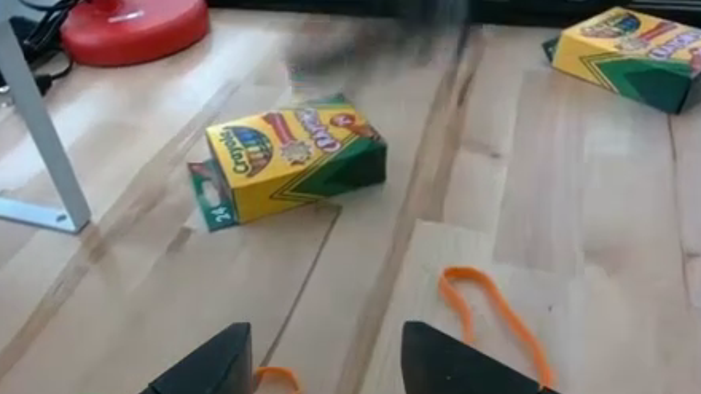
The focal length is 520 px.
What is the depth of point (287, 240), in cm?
29.4
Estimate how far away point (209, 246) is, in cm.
29.7
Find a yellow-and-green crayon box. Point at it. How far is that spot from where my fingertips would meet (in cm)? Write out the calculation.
Where the fingertips would meet: at (331, 341), depth ≈ 11.0 cm
Yellow-and-green crayon box: at (298, 155), depth ≈ 30.6 cm
Forward = object depth - fingertip depth = 30.6 - 11.0 = 19.6 cm
Right of the fingertips ≈ -0.1 cm
Down from the fingertips ≈ -7.5 cm
Total distance = √(forward² + right² + down²) = √(19.6² + (-0.1)² + (-7.5)²) = 21.0 cm
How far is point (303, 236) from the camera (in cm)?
29.5
